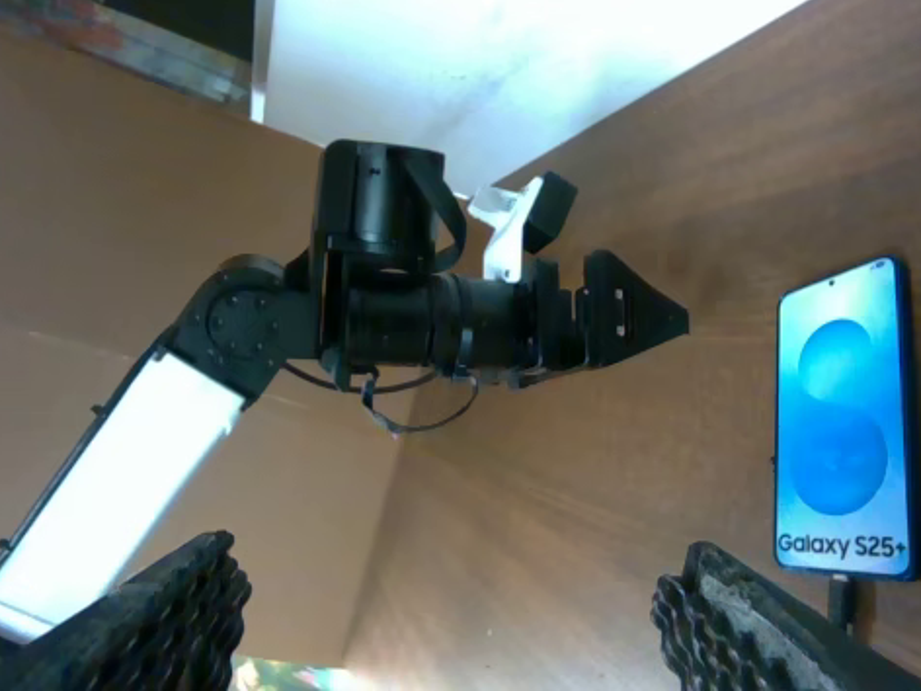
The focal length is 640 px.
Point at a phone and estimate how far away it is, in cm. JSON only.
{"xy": [845, 449], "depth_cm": 31.2}
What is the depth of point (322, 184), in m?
0.34
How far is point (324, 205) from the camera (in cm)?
34.2
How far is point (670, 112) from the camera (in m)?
0.57
